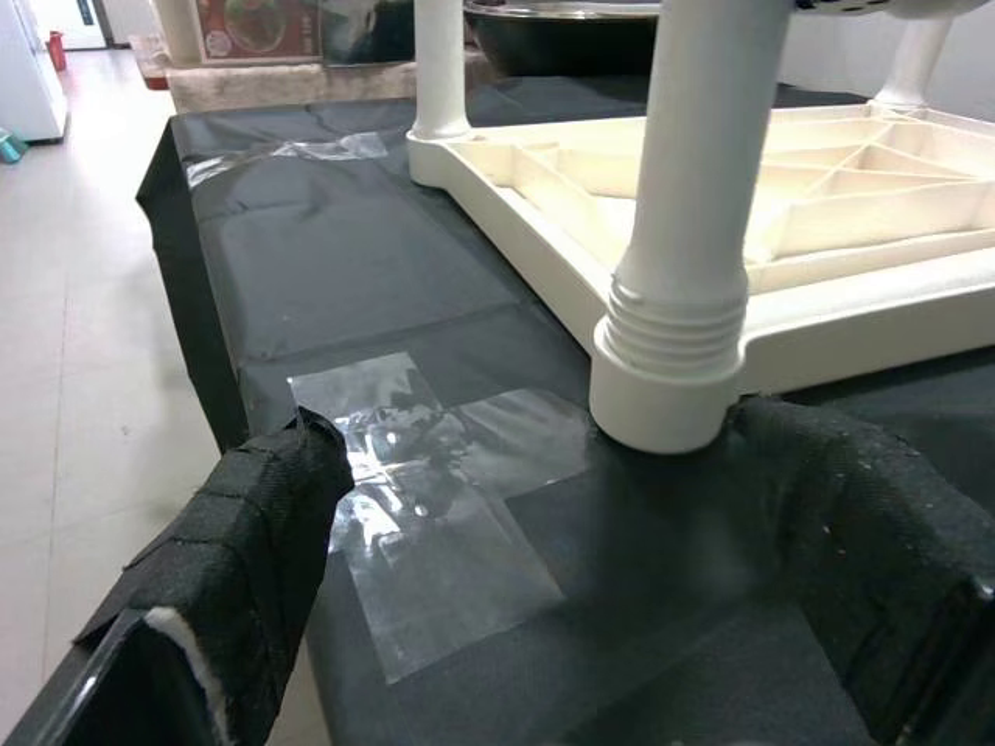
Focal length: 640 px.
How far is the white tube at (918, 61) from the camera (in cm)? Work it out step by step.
True span ≈ 3.6 cm
Endpoints: (896, 54), (934, 66)
Apparent span = √((934 − 896)² + (66 − 54)²) = 40 px
Distance from the camera = focal length × true span / apparent span = 640 × 3.6 / 40 = 57.6 cm
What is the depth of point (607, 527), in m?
0.207
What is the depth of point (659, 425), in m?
0.226
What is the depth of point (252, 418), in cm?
25.8
